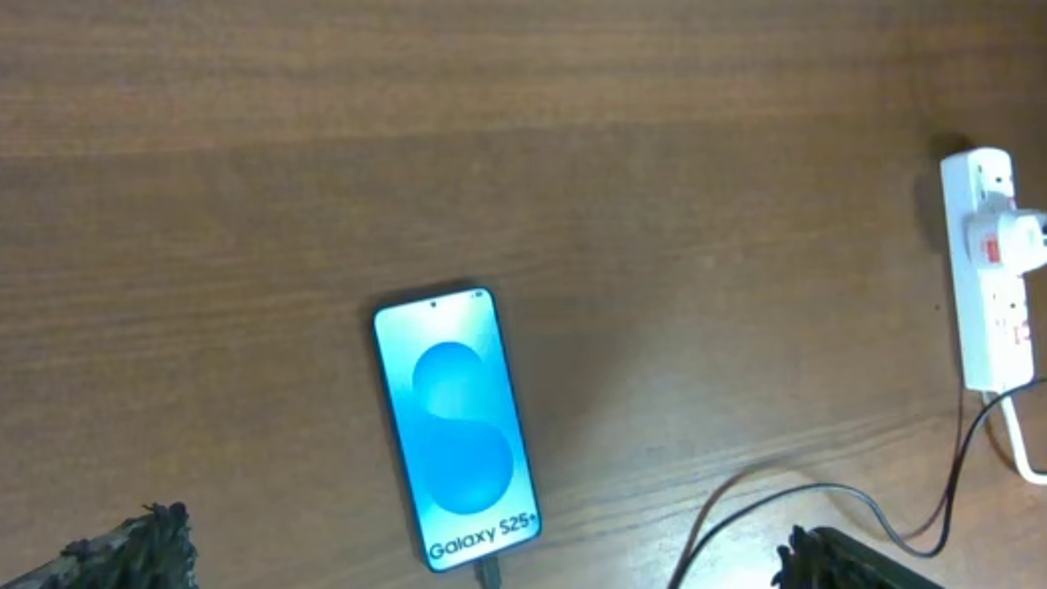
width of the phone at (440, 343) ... 73 millimetres
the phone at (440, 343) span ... 156 millimetres
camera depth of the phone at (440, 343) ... 377 millimetres
